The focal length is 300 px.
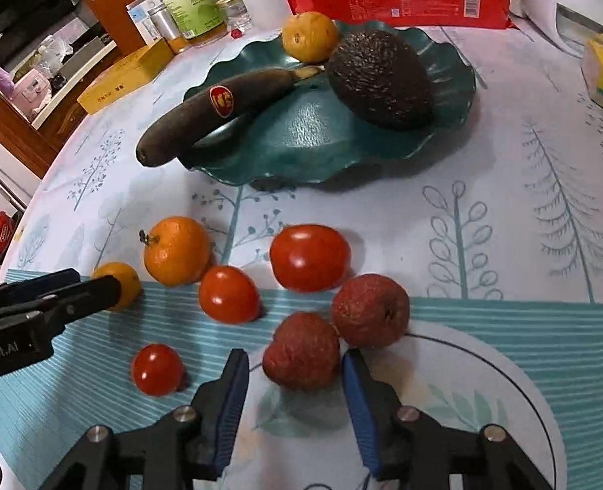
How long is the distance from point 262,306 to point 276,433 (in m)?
0.062

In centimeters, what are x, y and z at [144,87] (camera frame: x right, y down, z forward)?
(-24.6, -26.2, 38.7)

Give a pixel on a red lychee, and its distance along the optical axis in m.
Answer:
(301, 351), 0.105 m

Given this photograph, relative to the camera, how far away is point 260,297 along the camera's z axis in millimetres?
149

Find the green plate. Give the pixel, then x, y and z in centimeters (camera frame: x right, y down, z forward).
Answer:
(308,137), at (0.5, -7.2, 19.3)

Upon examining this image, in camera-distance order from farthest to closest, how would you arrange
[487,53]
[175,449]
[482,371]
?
[487,53] → [482,371] → [175,449]

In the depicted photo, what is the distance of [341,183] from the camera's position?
17.3 cm

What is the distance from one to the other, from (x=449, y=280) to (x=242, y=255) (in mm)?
109

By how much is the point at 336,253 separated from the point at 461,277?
0.203 feet

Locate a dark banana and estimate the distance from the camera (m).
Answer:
[205, 113], 0.174 m

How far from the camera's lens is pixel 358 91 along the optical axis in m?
0.157

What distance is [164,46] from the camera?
0.403 meters

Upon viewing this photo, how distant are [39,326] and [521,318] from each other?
0.209 metres

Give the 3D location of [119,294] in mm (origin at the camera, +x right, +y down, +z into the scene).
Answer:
(-106, 27, 150)

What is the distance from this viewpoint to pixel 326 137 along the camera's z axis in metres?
0.189

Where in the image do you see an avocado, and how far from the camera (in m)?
(379,78), 0.146 m

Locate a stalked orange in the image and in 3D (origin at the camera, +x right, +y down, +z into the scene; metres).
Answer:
(176, 250), at (-0.064, 0.002, 0.144)

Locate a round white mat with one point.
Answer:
[514, 432]

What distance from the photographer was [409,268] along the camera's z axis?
0.136m

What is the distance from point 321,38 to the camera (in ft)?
0.722

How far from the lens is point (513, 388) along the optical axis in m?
0.095

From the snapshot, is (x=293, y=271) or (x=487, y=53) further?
(x=487, y=53)

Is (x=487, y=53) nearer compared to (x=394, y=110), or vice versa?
(x=394, y=110)
